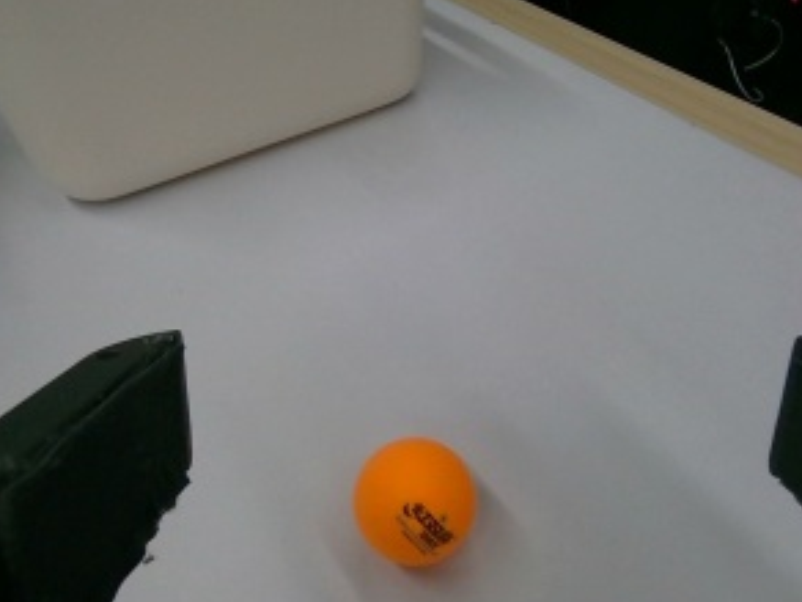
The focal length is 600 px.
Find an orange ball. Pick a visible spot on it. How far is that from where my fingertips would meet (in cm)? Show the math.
Where the fingertips would meet: pixel (466, 350), depth ≈ 11.2 cm
Orange ball: pixel (413, 485), depth ≈ 17.8 cm
Ahead = object depth - fingertip depth = 17.8 - 11.2 = 6.6 cm
Right of the fingertips ≈ -1.0 cm
Down from the fingertips ≈ 4.5 cm
Total distance = sqrt(ahead^2 + right^2 + down^2) = sqrt(6.6^2 + (-1.0)^2 + 4.5^2) = 8.1 cm
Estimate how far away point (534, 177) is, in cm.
34.2
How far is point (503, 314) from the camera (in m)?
0.271
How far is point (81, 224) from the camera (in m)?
0.325
